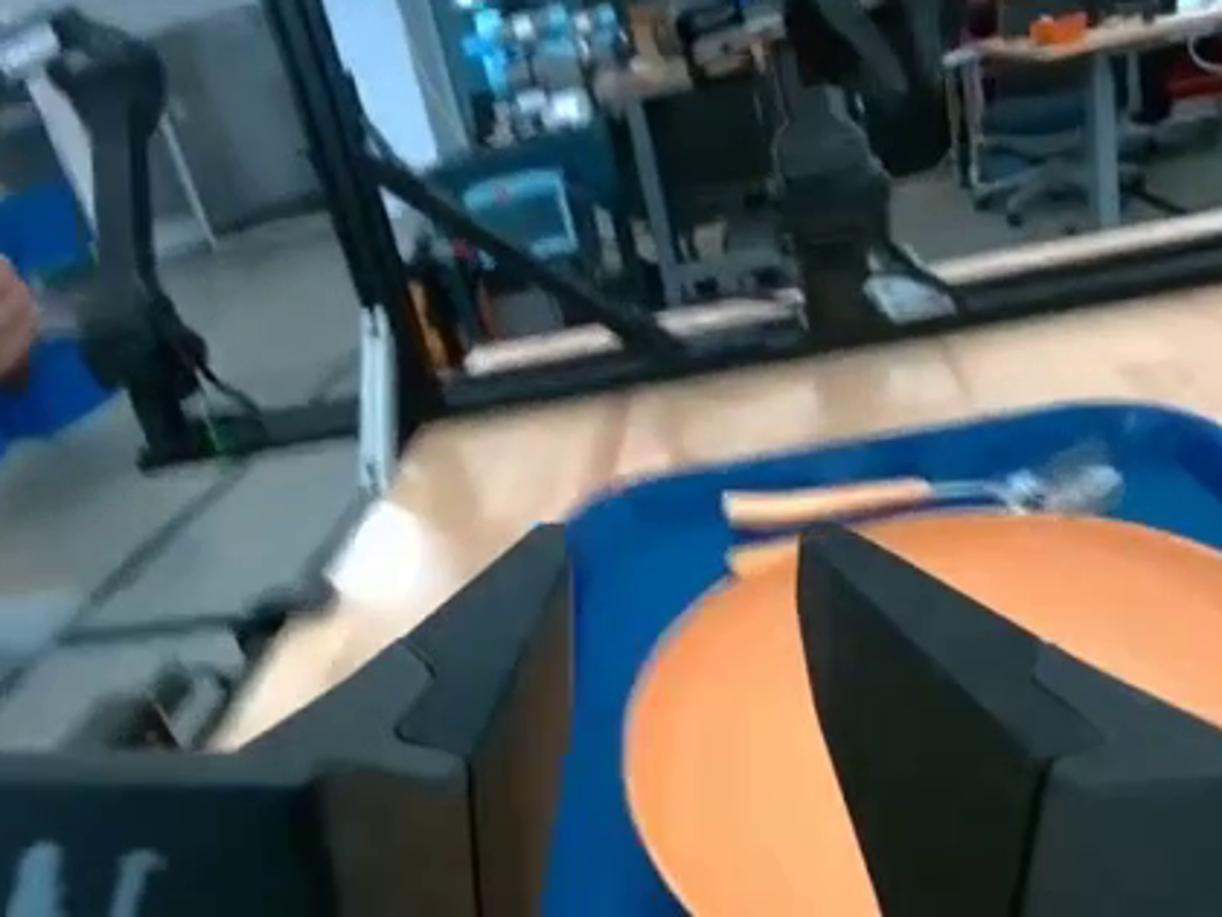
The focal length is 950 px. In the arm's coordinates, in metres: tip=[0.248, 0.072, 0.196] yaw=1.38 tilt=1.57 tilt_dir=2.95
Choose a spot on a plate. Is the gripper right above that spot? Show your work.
Plate: at (1141, 598)
Spot straight below the gripper: below the picture
Offset right in the picture: about 0.156 m
Offset up in the picture: about 0.207 m
Picture right, in the arm's axes = (cos(yaw), sin(yaw)) = (cos(1.38), sin(1.38)) = (0.190, 0.982)
Picture up, in the arm's axes = (-sin(yaw), cos(yaw)) = (-0.982, 0.190)
Move = offset right * picture right + offset up * picture up = 0.156 * (0.190, 0.982) + 0.207 * (-0.982, 0.190) = (-0.174, 0.193) m
New position = tip + move = (0.248, 0.072) + (-0.174, 0.193) = (0.074, 0.265) m
Distance to move = sqrt((-0.174)^2 + 0.193^2) = 0.260 m
Lined up (within 0.02 m)? 0.260 >= 0.02, so no
